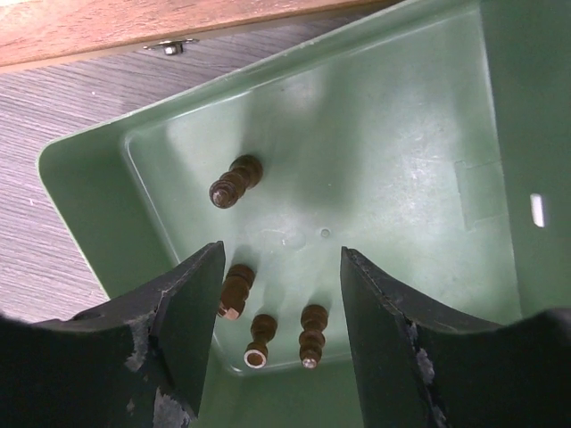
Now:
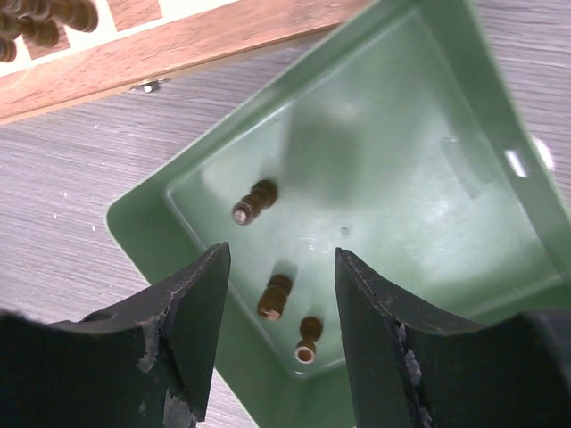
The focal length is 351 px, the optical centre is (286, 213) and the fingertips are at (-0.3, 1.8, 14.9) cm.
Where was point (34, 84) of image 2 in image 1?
[14, 29]
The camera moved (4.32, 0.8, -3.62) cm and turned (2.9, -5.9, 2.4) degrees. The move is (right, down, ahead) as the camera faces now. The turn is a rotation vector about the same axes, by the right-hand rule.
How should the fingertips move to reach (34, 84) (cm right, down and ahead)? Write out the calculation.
Match in image 1: (14, 29)
Lens distortion: small
Corrected for the turn = (14, 29) rotated by (-2.9, 5.9, -2.4) degrees = (67, 72)
Parallax in x = 67 - 34 = 33 px
Pixels from centre = 67 - 286 = -219 px
Depth = (focal length × move right - pixels from centre × move ahead) / parallax = (351 × 4.32 - (-219) × (-3.62)) / 33 = (1516.32 - 792.78) / 33 = 723.54 / 33 = 21.9 cm
Right of the camera ≈ -16.0 cm
Down from the camera ≈ -8.2 cm
Offset = (right, down, depth) - fingertips = (-16.0, -8.2, 21.9) - (-0.3, 1.8, 14.9) = (-15.7, -10.0, 7.0) cm
Is that point where the fingertips would close? no
